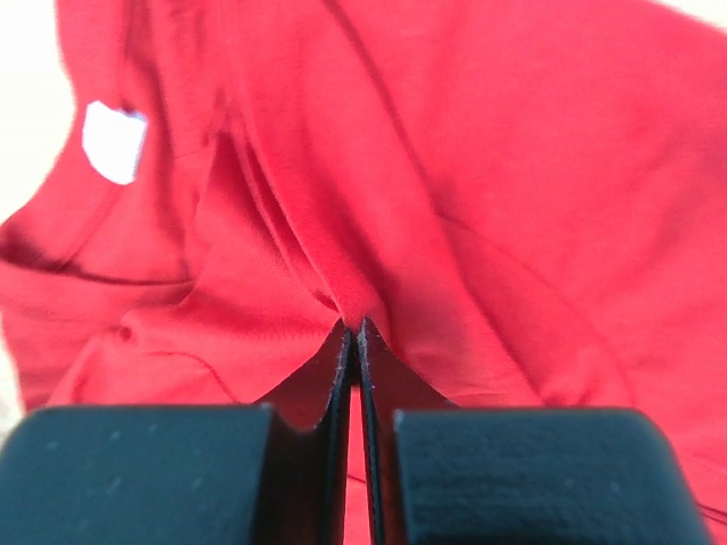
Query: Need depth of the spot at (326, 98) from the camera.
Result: ~0.154 meters
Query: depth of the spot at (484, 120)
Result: ~0.150 meters
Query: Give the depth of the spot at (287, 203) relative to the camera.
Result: ~0.155 meters
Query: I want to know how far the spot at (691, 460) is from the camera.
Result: ~0.172 meters
